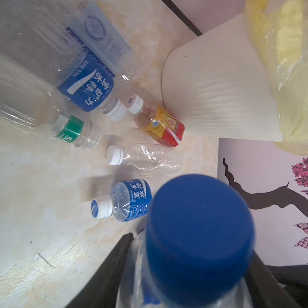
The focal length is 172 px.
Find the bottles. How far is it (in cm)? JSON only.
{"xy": [85, 88], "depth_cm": 22.1}
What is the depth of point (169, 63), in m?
0.396
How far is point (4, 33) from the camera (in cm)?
17.2
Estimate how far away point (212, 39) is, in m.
0.324
